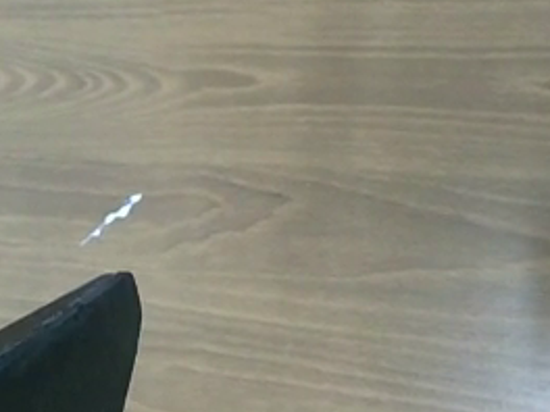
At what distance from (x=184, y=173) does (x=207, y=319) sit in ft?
0.257

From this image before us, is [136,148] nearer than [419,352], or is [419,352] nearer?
[419,352]

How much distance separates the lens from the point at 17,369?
105 millimetres

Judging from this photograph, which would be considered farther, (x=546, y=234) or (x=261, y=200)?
(x=261, y=200)

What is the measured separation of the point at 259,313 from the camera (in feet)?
1.334

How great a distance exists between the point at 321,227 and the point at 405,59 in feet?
0.296

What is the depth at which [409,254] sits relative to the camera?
37.4cm

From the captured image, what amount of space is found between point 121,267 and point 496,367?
20.9 centimetres

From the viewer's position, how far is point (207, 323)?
0.420 meters

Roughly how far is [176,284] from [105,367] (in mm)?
300

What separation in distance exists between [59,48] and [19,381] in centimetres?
41.4

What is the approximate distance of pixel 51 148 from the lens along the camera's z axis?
1.592 feet

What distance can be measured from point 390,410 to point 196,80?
0.660ft

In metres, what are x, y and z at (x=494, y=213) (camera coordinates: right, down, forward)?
(0.099, 0.003, 0.358)

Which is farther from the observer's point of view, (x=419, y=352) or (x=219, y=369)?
(x=219, y=369)

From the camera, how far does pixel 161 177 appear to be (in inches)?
17.55

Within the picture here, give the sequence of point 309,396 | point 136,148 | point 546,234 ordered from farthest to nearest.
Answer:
point 136,148, point 309,396, point 546,234

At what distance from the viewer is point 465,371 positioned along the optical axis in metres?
0.354

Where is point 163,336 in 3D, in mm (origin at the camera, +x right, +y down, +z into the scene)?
(-57, 68, 431)

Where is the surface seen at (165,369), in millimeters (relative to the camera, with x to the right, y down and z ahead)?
(-56, 85, 428)

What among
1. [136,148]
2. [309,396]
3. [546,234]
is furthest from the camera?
[136,148]

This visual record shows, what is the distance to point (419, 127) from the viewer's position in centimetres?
38.1

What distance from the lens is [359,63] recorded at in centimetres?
40.1
